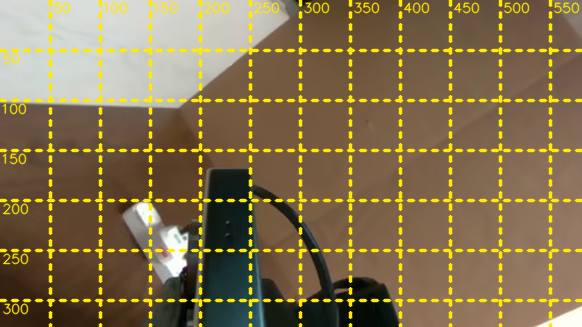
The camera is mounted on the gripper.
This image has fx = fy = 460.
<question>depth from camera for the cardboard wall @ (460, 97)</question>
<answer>37.9 inches</answer>
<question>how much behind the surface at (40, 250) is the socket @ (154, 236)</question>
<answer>6.7 inches</answer>
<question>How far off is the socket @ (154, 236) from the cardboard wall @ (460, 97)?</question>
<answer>25.8 inches</answer>
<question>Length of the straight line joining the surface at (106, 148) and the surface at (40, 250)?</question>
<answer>11.0 inches</answer>
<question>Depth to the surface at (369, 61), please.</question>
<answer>39.8 inches</answer>
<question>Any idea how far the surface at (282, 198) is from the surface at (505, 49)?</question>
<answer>21.8 inches</answer>
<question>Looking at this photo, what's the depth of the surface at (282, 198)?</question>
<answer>43.0 inches</answer>
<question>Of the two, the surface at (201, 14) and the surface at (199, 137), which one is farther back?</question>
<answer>the surface at (199, 137)</answer>
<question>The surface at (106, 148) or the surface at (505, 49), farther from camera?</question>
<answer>the surface at (505, 49)</answer>
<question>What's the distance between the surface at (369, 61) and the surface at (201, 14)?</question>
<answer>15.9 inches</answer>
